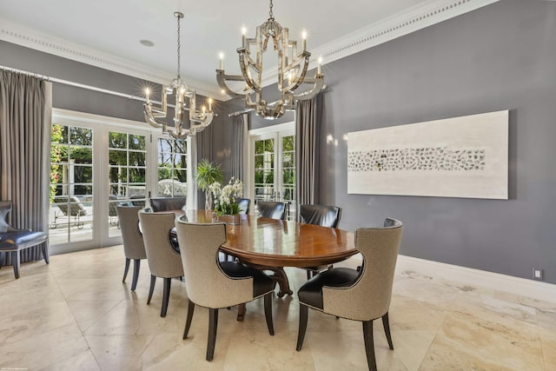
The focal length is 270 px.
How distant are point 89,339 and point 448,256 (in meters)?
3.79

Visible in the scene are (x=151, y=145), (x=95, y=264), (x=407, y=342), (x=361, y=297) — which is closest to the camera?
(x=361, y=297)

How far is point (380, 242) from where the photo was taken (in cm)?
164

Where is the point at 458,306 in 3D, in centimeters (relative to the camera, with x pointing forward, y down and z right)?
(263, 117, 175)

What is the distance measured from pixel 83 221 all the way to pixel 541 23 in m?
6.70

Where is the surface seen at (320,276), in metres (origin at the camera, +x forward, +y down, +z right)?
(2.11, 0.71, 0.33)

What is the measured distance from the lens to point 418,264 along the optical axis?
11.7 ft

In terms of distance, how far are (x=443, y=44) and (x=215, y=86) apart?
4.37 metres

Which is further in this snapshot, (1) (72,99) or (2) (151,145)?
(2) (151,145)

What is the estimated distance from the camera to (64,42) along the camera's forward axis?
4121mm

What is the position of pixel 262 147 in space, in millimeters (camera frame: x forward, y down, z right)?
(5805, -820, -326)

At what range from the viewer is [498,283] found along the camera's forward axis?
9.83 feet

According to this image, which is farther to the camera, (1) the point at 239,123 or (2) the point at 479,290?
(1) the point at 239,123

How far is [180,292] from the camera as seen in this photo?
298cm

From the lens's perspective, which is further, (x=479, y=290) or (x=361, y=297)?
(x=479, y=290)

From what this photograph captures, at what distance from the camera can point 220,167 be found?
6293 mm

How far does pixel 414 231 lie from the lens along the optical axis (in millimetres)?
3609

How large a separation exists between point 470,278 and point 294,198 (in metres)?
2.77

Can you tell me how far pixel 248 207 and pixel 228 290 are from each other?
2.20 metres

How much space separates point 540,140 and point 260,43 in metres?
2.95

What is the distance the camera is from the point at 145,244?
8.43 feet

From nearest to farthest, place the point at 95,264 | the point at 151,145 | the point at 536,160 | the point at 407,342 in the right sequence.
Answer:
the point at 407,342
the point at 536,160
the point at 95,264
the point at 151,145

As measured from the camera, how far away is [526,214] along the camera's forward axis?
2830mm
